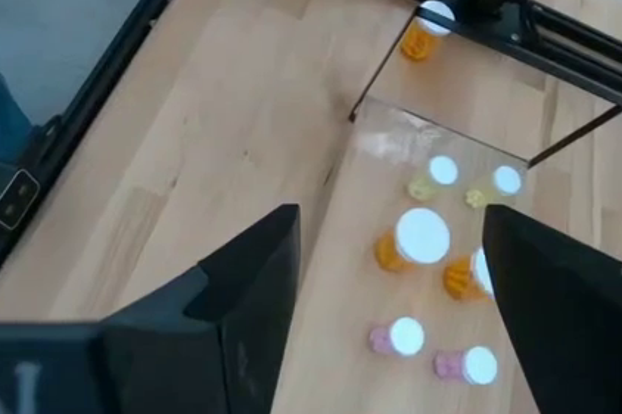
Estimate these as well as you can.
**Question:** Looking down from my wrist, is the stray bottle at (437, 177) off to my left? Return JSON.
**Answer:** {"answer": false}

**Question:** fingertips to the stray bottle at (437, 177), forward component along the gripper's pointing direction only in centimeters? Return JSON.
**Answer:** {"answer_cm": 28.5}

